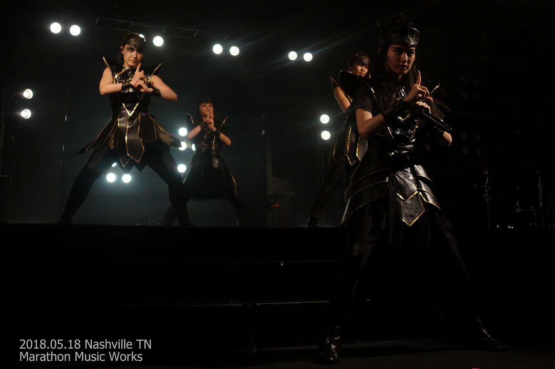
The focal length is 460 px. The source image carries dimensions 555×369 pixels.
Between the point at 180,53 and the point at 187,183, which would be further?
the point at 180,53

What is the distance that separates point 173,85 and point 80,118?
1946mm

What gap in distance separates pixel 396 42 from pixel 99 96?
782cm

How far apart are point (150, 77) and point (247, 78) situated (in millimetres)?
5855

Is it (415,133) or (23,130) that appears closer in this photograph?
(415,133)

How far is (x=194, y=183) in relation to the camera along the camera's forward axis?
6277mm

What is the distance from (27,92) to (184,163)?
3202 mm

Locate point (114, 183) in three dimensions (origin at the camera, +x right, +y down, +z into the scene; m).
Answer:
(-3.27, -0.01, 9.27)

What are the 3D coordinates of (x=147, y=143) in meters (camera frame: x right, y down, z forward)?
(-1.14, -0.36, 4.04)

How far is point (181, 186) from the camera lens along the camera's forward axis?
169 inches

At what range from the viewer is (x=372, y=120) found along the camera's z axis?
2.74 meters

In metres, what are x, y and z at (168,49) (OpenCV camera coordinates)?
(-2.24, -2.76, 9.48)

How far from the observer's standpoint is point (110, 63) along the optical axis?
4172mm

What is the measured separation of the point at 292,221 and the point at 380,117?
7099 mm

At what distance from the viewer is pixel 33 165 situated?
8.36 m

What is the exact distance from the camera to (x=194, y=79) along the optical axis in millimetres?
9812

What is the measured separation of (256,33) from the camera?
9180 millimetres

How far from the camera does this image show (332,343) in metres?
2.76

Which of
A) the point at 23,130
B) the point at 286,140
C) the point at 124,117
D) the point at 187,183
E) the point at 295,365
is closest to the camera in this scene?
the point at 295,365

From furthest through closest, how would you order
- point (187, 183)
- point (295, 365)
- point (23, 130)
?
point (23, 130) > point (187, 183) > point (295, 365)

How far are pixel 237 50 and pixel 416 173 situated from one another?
7.14 metres

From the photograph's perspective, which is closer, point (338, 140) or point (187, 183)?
point (338, 140)

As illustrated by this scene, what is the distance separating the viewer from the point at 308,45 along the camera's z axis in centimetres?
945
